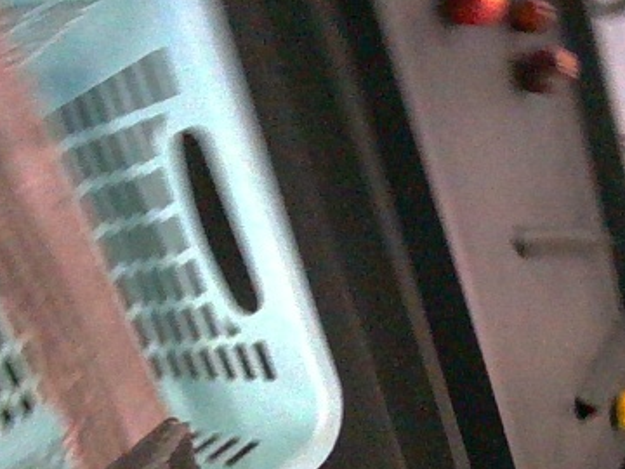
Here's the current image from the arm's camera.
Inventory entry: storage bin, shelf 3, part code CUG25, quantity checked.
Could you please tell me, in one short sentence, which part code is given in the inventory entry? The part code given is CUG25.
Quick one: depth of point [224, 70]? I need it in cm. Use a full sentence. The depth at point [224, 70] is 38.2 cm.
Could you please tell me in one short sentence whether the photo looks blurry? Yes, the photo looks blurry.
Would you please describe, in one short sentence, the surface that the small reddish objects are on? They are on a plain, pale greyish surface with dark edges.
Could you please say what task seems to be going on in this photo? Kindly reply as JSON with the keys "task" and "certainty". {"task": "possibly moving or sorting items near a container, though the blurry view does not make it clear", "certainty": "low"}
